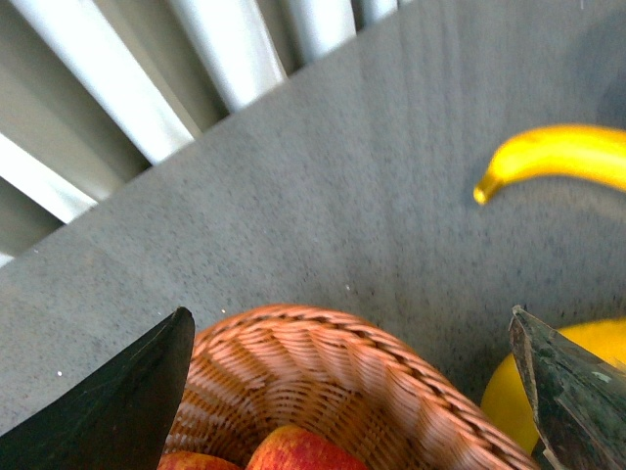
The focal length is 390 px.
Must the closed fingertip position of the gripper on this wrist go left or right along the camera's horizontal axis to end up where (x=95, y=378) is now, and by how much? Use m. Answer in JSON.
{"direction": "left", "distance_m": 0.050}

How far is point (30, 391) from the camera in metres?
0.36

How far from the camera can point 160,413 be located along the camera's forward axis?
0.276 ft

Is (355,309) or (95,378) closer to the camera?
(95,378)

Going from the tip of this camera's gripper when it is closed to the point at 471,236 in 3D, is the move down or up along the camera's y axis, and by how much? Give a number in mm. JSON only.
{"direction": "up", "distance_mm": 25}

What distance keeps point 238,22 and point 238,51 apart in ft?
0.11

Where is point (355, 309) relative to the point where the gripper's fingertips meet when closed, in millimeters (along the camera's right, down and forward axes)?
(27, 35, 216)

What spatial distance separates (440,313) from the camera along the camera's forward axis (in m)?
0.30

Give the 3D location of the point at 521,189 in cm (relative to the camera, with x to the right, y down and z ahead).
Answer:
(18.6, -4.5, 34.3)

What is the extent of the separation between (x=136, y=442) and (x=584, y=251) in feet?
1.10

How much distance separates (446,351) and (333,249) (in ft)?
0.42

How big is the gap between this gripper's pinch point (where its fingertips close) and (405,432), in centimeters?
18.0

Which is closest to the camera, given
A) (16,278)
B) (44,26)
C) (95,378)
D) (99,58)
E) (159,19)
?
(95,378)

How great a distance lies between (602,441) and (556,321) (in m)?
0.24

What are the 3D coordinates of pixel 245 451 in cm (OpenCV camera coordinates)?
(-4.6, 14.5, 26.7)

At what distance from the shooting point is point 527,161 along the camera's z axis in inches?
12.74

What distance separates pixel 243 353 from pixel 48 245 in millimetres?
346

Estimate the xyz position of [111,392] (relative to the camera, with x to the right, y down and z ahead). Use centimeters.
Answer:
(-3.6, 2.7, 6.9)

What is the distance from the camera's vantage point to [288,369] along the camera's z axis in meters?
0.28

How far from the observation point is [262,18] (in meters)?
0.45

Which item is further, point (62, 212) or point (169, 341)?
point (62, 212)

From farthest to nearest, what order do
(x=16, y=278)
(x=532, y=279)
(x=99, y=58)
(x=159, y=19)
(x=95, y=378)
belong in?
(x=16, y=278)
(x=159, y=19)
(x=99, y=58)
(x=532, y=279)
(x=95, y=378)

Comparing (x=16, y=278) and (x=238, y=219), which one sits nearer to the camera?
(x=238, y=219)

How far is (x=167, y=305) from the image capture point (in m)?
0.37

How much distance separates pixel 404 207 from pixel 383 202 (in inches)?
0.81

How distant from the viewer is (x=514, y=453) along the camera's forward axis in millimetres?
178

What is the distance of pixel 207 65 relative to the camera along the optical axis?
0.47 meters
